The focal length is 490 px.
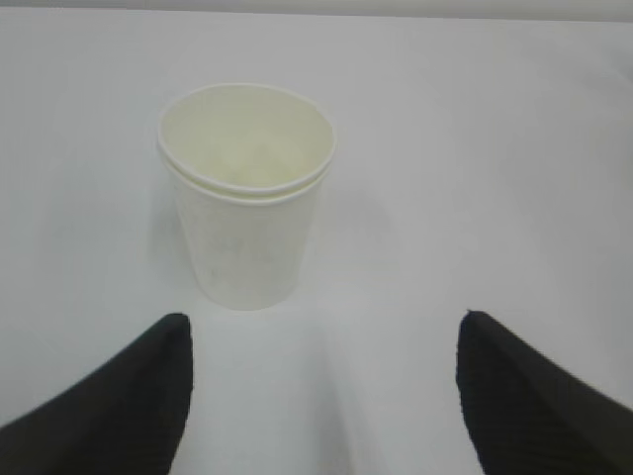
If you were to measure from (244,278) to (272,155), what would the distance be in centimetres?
6.4

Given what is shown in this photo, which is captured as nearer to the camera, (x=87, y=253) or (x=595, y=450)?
(x=595, y=450)

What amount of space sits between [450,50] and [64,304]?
16.38 inches

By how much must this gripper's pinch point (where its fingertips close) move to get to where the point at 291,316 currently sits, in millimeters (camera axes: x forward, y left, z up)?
(122, 15, -16)

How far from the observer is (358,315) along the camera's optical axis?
0.812 ft

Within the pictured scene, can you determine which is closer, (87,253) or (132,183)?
(87,253)

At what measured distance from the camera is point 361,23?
20.23 inches

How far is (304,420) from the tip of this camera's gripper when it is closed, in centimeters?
10.0

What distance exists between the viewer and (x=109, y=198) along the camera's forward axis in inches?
11.25

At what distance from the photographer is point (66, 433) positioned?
7.0cm

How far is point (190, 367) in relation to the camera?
118 millimetres

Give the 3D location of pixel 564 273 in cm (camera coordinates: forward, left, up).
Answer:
(28.4, -14.3, -3.0)

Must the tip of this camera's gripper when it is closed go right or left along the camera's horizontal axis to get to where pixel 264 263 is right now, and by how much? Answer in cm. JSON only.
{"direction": "left", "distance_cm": 2.5}

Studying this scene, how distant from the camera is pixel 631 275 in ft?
0.947

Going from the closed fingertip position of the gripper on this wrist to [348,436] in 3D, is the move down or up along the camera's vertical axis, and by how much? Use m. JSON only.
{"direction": "down", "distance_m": 0.057}

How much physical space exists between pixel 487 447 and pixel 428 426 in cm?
11.5

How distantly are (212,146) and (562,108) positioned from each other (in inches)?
13.19

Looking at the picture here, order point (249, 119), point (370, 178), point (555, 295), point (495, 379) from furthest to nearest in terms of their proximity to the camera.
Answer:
point (370, 178) > point (555, 295) > point (249, 119) > point (495, 379)

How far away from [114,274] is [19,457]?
0.638 ft

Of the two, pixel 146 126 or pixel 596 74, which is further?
pixel 596 74

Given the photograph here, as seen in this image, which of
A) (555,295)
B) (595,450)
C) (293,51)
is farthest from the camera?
(293,51)

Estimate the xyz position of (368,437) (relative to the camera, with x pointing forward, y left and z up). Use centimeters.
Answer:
(20.3, -2.1, -9.0)

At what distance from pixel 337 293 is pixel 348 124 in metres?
0.162

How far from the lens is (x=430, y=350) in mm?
237

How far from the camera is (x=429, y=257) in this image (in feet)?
0.923

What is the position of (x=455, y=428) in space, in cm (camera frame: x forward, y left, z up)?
(21.0, -5.9, -8.9)

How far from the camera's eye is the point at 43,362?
0.210 metres
